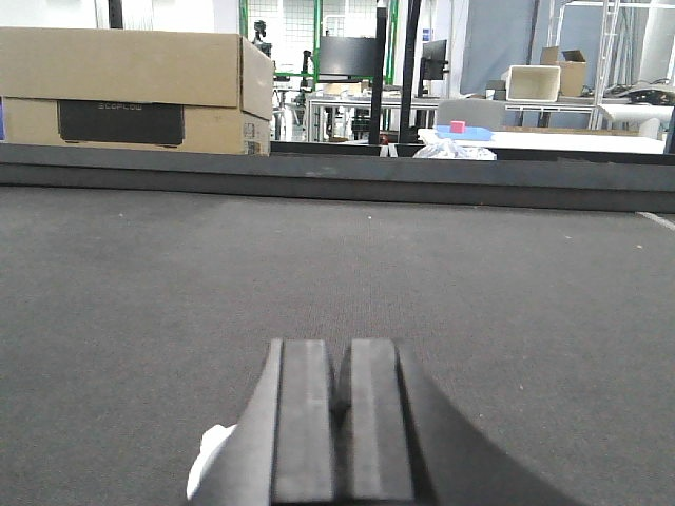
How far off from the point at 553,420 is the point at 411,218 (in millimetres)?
528

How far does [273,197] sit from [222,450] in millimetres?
929

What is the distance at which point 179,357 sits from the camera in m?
0.445

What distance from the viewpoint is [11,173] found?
102.2cm

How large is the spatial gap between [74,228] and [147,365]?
437 millimetres

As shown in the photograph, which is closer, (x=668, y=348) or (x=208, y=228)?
(x=668, y=348)

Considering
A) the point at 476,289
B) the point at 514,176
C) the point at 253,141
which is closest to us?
the point at 476,289

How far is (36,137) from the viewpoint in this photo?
40.19 inches

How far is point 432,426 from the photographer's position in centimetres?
8.5

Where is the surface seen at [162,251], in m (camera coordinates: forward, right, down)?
(0.700, -0.233, 0.021)

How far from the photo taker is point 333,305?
1.806ft

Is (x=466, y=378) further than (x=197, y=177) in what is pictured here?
No

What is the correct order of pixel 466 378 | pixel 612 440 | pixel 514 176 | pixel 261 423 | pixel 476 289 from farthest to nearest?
pixel 514 176, pixel 476 289, pixel 466 378, pixel 612 440, pixel 261 423

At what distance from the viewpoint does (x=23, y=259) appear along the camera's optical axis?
0.655 metres

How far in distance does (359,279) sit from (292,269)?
87 mm

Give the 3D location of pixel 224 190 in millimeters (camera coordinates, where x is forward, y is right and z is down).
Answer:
(1003, -218, -88)

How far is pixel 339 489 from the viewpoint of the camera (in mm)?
74

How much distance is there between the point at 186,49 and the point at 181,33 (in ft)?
0.095

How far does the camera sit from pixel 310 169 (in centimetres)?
98.0

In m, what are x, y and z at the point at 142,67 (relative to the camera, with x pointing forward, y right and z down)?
(0.974, -0.361, -0.313)

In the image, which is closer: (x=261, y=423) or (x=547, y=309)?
(x=261, y=423)

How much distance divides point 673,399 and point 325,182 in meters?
0.689

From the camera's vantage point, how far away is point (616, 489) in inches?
12.31
